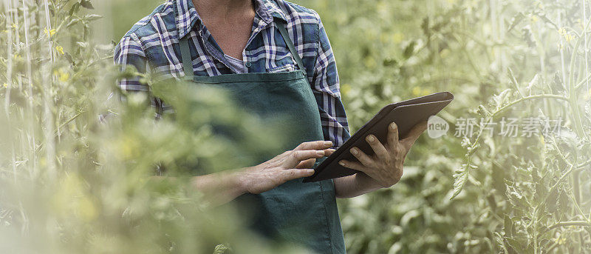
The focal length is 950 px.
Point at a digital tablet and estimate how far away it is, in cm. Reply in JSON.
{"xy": [380, 130], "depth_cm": 129.9}
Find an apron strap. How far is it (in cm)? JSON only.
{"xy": [290, 44], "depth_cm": 143.4}
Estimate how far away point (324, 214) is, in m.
1.411
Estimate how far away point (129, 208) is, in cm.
80.2
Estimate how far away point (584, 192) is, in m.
1.690
